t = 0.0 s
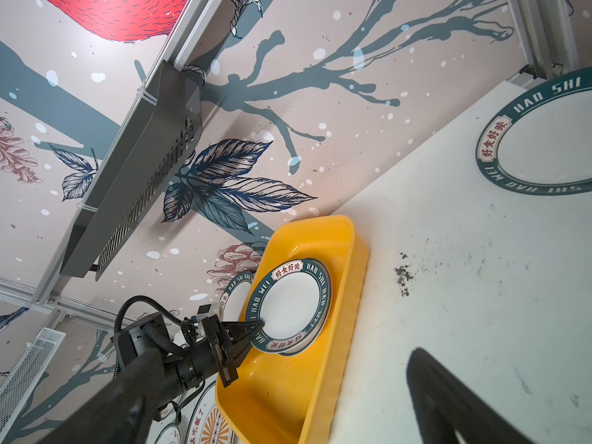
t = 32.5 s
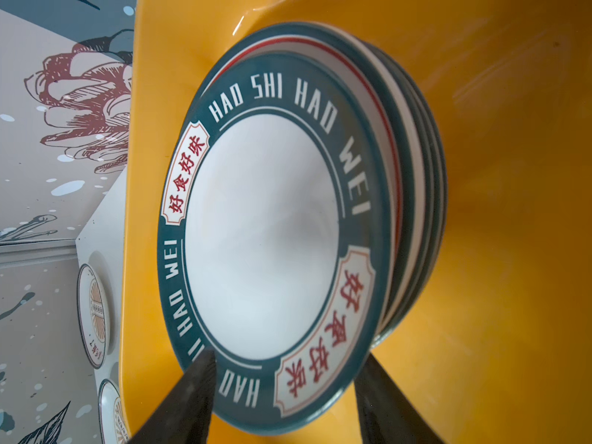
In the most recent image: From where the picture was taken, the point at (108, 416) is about 46.2 cm away.
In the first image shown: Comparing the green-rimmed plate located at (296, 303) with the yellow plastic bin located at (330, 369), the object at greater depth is the green-rimmed plate.
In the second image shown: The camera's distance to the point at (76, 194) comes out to 42.0 cm.
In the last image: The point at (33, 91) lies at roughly 23.8 cm from the camera.
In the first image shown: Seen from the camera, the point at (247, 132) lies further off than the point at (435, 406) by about 39.9 cm.
